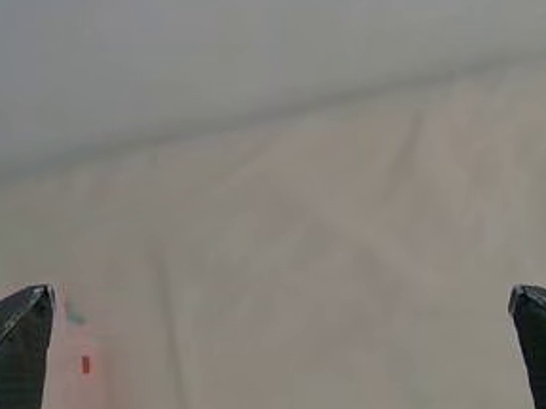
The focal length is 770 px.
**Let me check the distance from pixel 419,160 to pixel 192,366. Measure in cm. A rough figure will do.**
32 centimetres.

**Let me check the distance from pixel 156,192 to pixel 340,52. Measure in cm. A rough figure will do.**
24 centimetres.

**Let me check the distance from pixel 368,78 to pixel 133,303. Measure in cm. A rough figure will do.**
36 centimetres.

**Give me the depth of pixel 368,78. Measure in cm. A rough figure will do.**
82 centimetres.

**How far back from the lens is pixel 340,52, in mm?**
801 millimetres.

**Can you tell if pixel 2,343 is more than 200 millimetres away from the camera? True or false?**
False.

